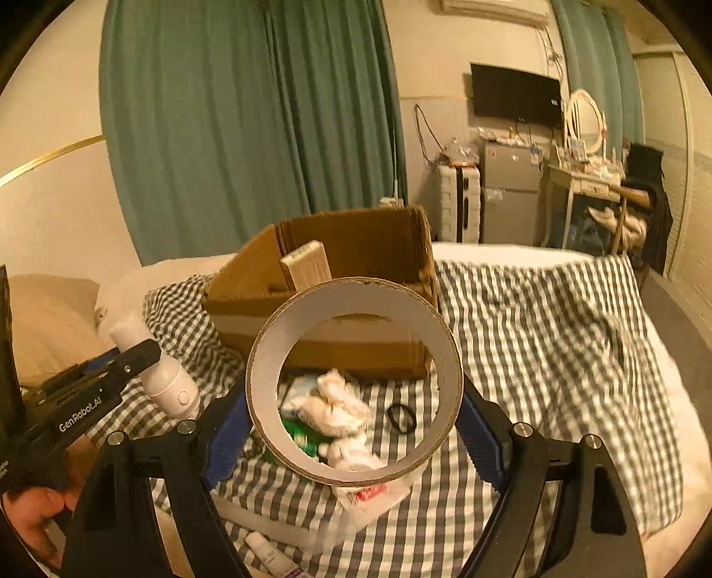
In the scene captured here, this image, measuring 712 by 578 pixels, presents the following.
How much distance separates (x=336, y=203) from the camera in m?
2.252

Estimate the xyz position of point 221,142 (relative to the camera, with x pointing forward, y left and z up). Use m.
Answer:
(1.217, 0.747, 0.871)

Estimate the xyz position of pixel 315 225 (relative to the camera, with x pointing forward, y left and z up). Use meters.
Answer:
(0.459, 0.069, 0.125)

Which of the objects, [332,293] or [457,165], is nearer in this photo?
[332,293]

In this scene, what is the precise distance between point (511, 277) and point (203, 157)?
56.29 inches

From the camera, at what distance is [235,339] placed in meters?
0.322

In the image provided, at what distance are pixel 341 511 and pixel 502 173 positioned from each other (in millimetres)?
1815

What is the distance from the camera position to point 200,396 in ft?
1.110

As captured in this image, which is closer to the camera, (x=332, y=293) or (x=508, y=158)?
(x=332, y=293)

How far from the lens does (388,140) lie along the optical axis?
1.840 metres

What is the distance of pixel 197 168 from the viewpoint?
1088 millimetres

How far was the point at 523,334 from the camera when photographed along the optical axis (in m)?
0.354

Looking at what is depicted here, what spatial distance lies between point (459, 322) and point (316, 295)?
32.0 cm

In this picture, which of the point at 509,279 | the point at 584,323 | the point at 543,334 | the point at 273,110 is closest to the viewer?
the point at 584,323

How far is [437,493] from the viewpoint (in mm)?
208

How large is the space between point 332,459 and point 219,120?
1.645m

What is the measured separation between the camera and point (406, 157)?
73.87 inches

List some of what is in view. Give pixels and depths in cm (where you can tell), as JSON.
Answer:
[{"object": "hair tie", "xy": [402, 417]}, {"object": "tape roll", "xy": [354, 378], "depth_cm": 33.3}]
